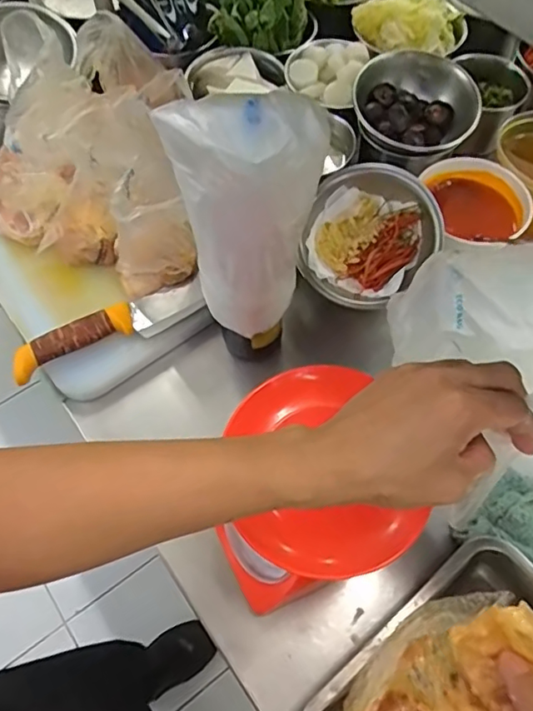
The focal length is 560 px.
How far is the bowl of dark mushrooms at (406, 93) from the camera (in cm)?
70.4
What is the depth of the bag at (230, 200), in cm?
48.0
